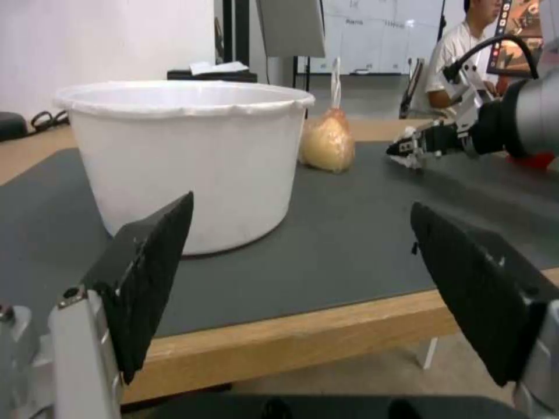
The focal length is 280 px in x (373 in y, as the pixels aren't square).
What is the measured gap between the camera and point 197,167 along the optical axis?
0.223m

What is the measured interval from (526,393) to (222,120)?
0.641ft

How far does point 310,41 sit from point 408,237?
5.654 feet

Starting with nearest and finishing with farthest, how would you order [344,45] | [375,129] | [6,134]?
[6,134]
[375,129]
[344,45]

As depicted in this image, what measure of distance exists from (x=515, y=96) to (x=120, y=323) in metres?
0.423

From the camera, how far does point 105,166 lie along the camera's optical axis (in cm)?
22.2

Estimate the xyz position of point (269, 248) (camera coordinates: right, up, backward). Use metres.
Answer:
(-0.009, -0.026, -0.268)

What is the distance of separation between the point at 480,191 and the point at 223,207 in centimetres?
36.8

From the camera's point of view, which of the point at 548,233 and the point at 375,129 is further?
the point at 375,129

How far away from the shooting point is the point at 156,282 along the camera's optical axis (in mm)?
99

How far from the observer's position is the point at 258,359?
19.3 centimetres

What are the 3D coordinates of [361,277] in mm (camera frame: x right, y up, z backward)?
(70, -42, -239)

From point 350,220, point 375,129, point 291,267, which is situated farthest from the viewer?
point 375,129

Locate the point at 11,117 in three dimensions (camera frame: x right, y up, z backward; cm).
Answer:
(-52.5, 13.9, -54.7)

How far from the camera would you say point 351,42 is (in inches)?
118.37

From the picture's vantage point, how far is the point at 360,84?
3320 millimetres

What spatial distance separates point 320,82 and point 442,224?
329.2cm

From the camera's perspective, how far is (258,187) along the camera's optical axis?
0.251m

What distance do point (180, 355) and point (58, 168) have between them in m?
0.379

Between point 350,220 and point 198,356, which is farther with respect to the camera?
point 350,220

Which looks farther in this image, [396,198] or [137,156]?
[396,198]

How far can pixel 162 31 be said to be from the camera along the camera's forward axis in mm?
720

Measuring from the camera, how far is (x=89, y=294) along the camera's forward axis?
77 mm
